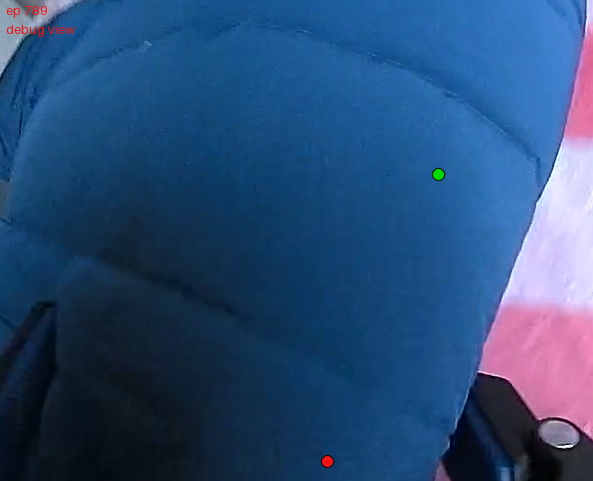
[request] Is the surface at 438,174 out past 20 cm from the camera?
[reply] Nope.
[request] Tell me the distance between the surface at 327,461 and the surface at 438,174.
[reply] 5.4 cm.
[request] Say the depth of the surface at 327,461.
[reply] 8.7 cm.
